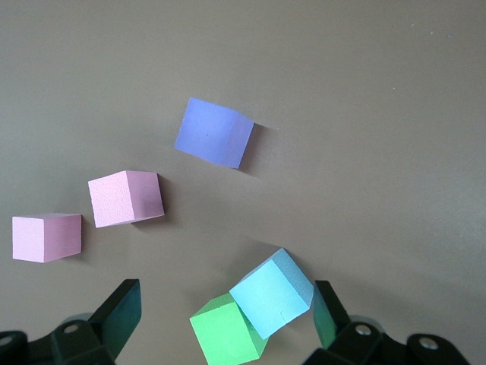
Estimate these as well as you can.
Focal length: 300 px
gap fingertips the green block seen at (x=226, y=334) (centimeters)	17.5
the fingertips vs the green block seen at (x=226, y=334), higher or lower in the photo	higher
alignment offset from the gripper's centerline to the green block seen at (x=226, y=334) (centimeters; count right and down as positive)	(-1.0, 10.8)
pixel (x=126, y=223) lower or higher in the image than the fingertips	higher
